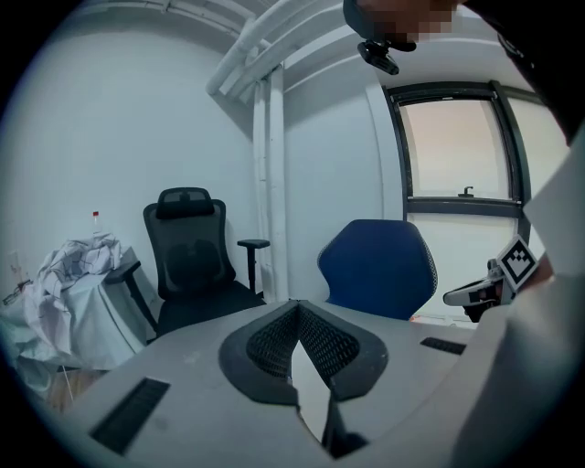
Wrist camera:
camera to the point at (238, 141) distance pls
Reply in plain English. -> Around 986 millimeters.
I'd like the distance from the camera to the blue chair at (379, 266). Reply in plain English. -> It's roughly 447 millimeters from the lens.
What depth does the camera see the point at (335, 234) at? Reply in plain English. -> Depth: 797 millimeters.
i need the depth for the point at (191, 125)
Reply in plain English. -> Looks like 691 millimeters.
